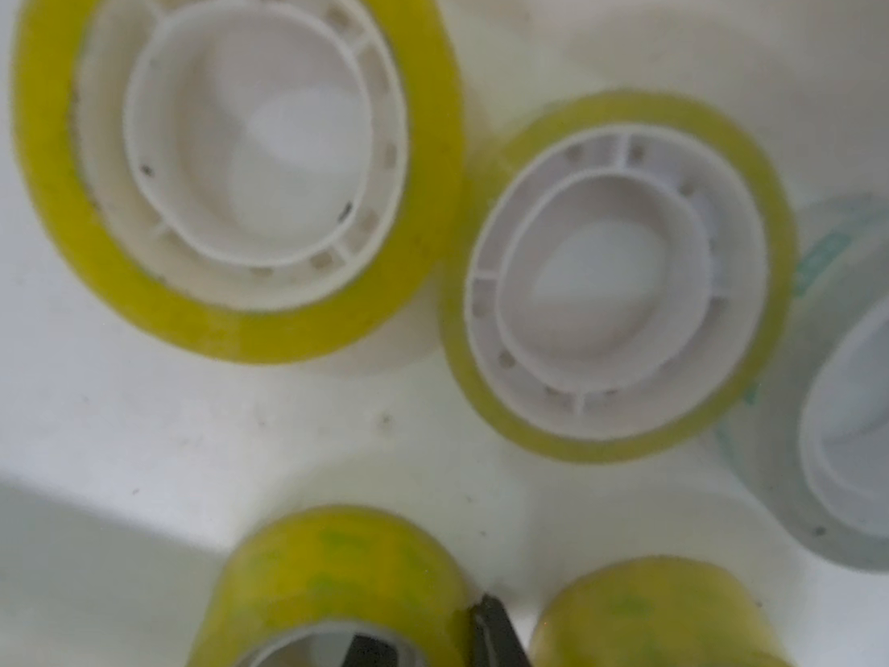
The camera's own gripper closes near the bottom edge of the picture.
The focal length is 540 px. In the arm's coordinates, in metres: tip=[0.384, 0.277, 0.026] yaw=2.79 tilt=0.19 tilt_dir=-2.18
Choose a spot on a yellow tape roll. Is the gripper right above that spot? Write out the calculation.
Yellow tape roll: at (335, 574)
Spot straight below the gripper: (430, 630)
Error right in the image: about -0.015 m
Error up in the image: about 0.019 m
Image right, in the arm's axes = (cos(yaw), sin(yaw)) = (cos(2.79), sin(2.79)) = (-0.939, 0.344)
Image up, in the arm's axes = (-sin(yaw), cos(yaw)) = (-0.344, -0.939)
Move = error right * image right + error up * image up = -0.015 * (-0.939, 0.344) + 0.019 * (-0.344, -0.939) = (0.008, -0.023) m
New position = tip + move = (0.384, 0.277) + (0.008, -0.023) = (0.392, 0.254) m
Length of the move = sqrt(0.008^2 + (-0.023)^2) = 0.024 m
Lined up (within 0.02 m)? 0.024 >= 0.02, so no
